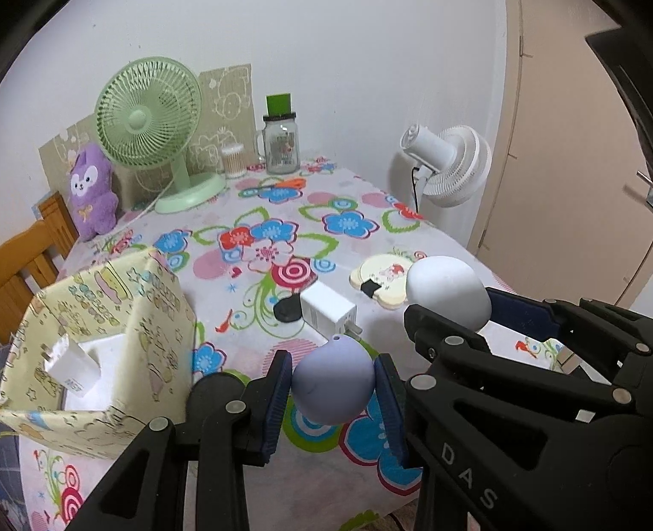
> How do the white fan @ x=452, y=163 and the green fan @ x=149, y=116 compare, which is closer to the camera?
green fan
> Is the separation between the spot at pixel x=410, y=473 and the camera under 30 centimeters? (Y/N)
Y
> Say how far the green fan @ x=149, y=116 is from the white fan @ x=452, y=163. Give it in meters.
0.761
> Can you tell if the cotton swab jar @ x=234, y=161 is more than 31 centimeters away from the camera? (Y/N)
Y
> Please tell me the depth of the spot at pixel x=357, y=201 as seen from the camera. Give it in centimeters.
45.1
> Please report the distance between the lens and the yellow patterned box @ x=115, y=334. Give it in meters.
0.218
